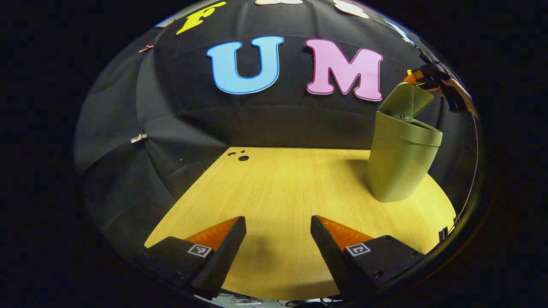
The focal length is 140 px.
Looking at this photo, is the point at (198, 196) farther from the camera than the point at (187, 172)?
no

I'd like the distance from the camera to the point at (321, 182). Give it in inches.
18.6 inches

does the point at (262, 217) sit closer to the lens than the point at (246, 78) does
yes

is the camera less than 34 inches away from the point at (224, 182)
yes

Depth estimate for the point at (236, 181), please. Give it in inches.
19.6 inches

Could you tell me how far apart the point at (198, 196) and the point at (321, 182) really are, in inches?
17.4 inches

